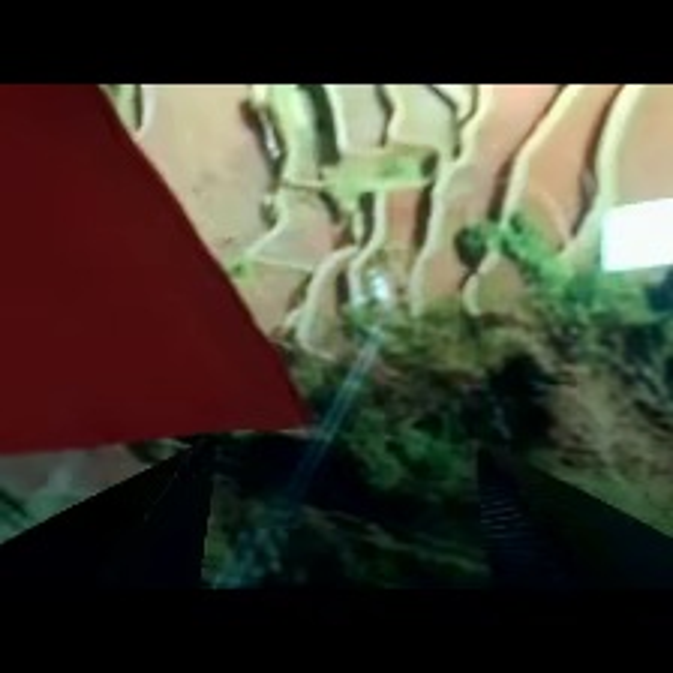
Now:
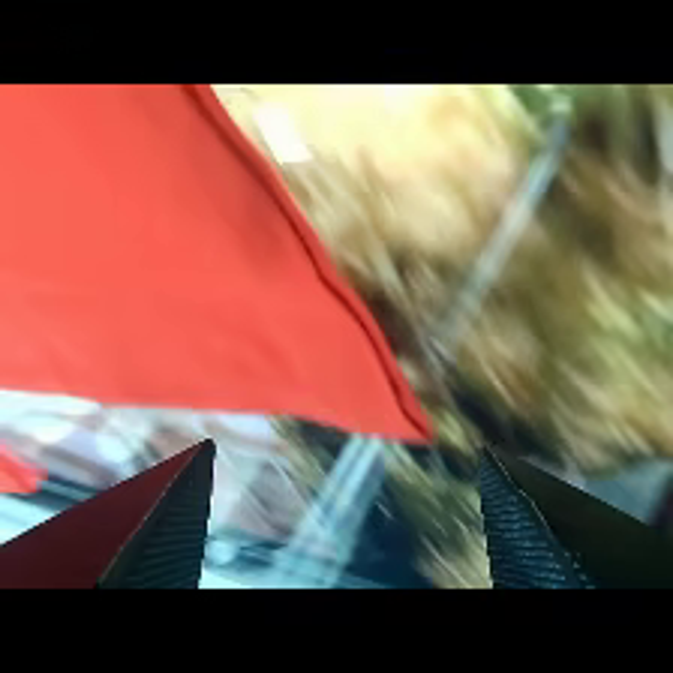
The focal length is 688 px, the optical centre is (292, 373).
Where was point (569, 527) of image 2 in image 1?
on the gripper
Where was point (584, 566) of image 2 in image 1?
on the gripper
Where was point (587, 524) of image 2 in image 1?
on the gripper
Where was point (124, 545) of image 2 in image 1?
on the gripper
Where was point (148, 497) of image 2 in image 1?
on the gripper
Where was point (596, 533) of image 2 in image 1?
on the gripper
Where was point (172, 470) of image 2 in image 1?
on the gripper
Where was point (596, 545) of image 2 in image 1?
on the gripper
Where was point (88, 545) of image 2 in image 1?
on the gripper
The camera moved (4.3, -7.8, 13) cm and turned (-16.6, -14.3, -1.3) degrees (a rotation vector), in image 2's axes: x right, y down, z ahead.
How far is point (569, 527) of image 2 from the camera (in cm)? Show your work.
In image 1: it moves with the camera, so can't triangulate
Depth by eye ~ 13.1 cm
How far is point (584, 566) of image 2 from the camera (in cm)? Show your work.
In image 1: it moves with the camera, so can't triangulate
Depth by eye ~ 12.6 cm
